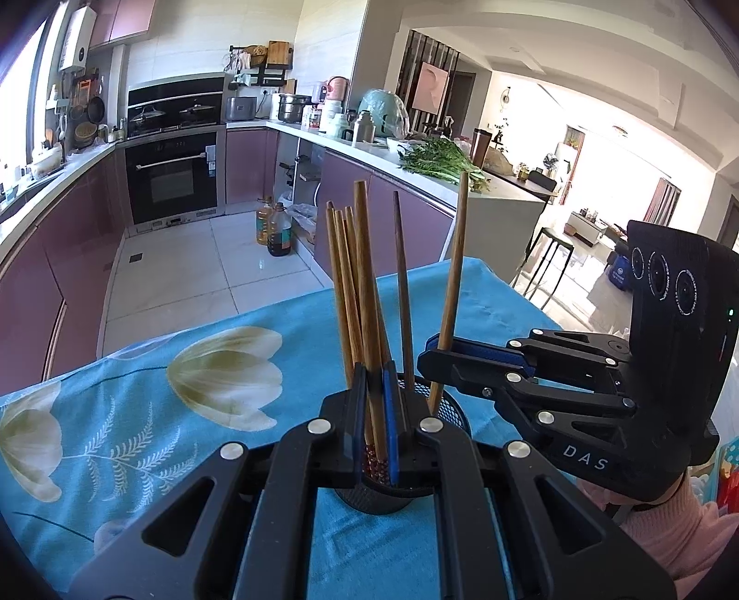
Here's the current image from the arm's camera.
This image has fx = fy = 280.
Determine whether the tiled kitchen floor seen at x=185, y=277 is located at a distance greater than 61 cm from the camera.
Yes
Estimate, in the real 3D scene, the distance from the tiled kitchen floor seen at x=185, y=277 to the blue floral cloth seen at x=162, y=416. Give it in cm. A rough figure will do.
Around 157 cm, point to point.
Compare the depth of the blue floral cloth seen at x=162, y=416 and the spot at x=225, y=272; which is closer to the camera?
That would be the blue floral cloth seen at x=162, y=416.
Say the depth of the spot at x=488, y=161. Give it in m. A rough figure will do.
That's 1.98 m.
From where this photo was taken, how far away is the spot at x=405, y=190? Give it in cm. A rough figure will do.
It's roughly 86 cm from the lens.
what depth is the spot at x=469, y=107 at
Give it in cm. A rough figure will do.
It's about 351 cm away.
